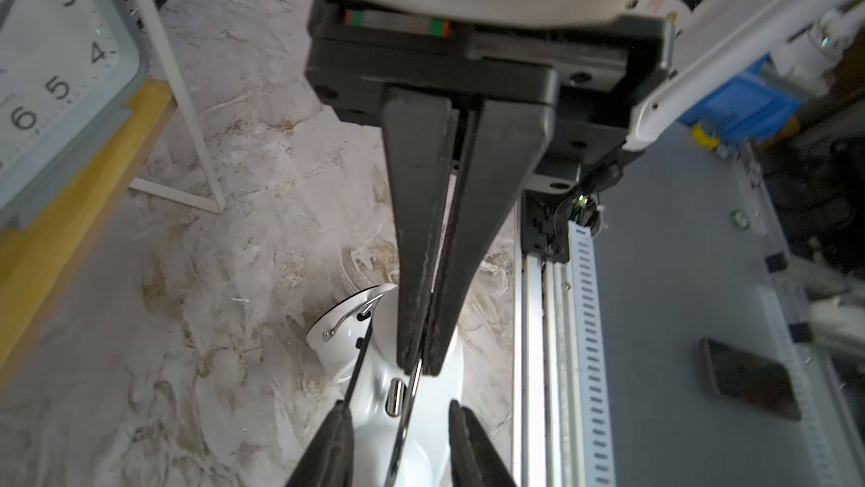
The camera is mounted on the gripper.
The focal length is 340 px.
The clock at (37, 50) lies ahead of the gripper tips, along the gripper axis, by 114 mm.
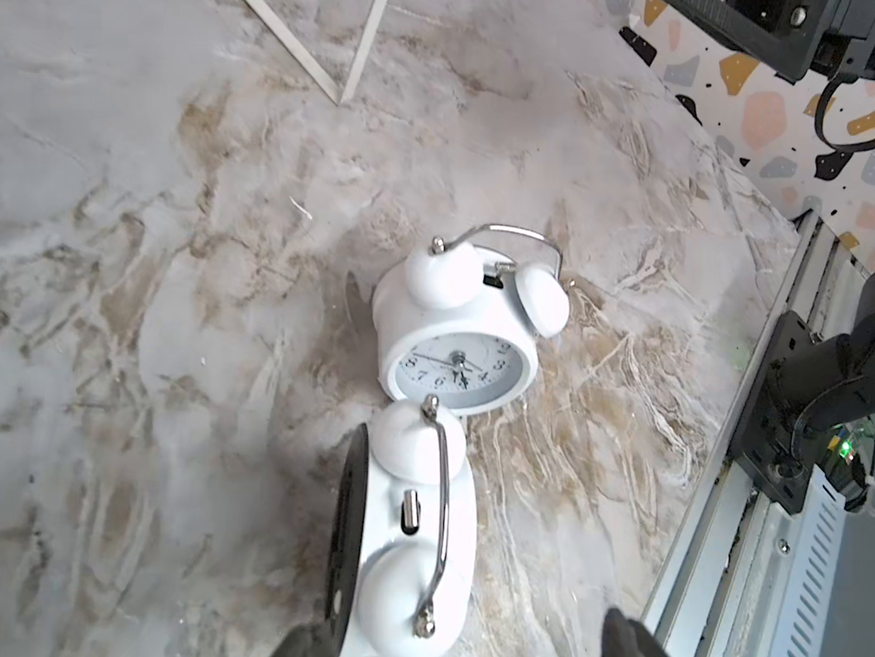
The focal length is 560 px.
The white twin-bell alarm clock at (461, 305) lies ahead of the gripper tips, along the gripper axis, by 166 mm.
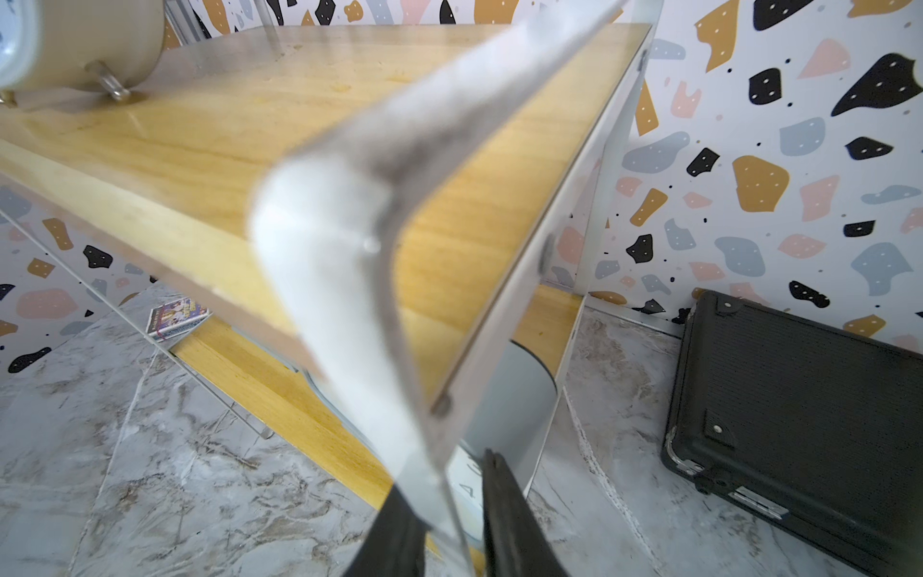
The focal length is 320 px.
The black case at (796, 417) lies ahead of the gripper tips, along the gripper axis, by 150 mm.
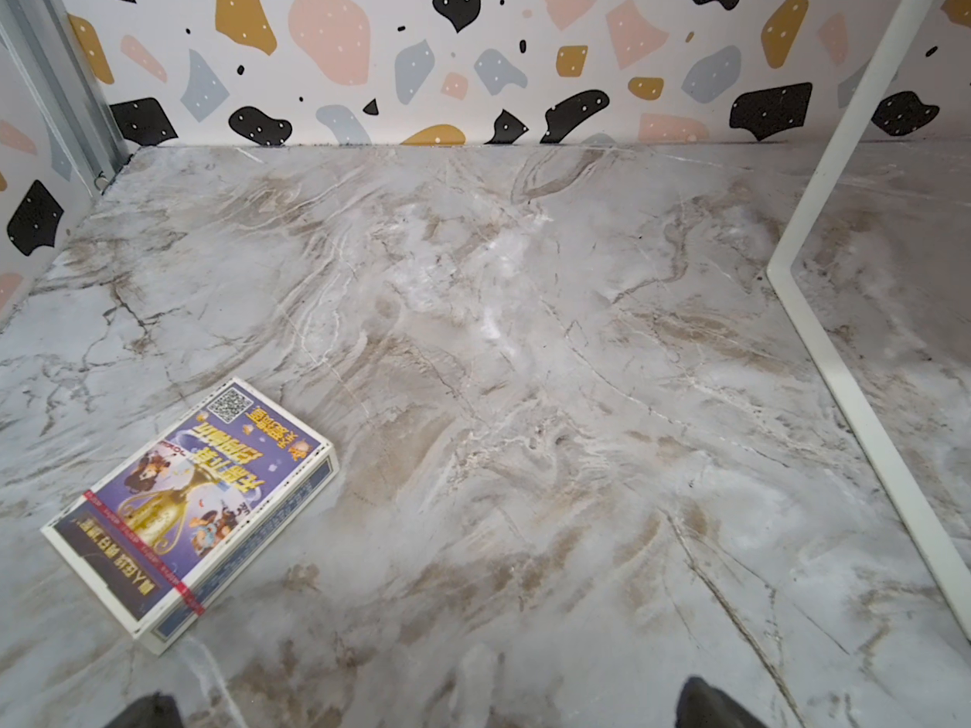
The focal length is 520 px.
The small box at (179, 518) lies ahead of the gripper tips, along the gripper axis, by 86 mm.
